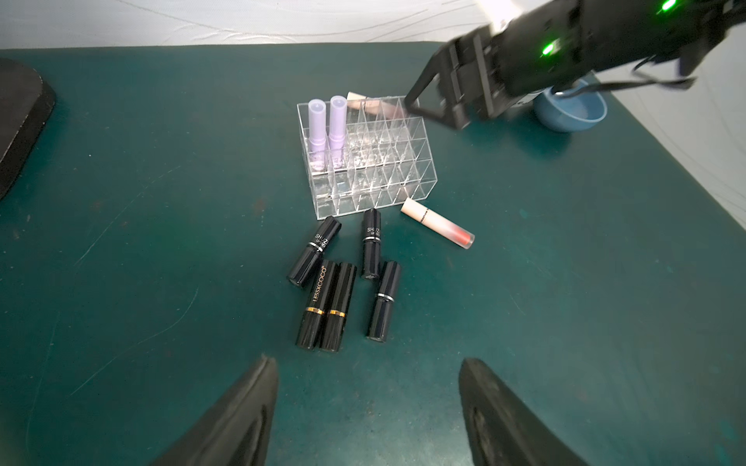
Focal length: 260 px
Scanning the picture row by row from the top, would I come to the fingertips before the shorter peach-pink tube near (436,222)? No.
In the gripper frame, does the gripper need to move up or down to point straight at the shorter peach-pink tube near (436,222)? You'd move down.
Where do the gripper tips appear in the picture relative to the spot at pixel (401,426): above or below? The gripper tips appear above the spot at pixel (401,426) in the picture.
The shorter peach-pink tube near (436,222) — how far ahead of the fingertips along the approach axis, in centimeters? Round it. 22 centimeters from the fingertips.
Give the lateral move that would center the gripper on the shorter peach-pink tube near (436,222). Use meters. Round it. Around 0.08 meters right.
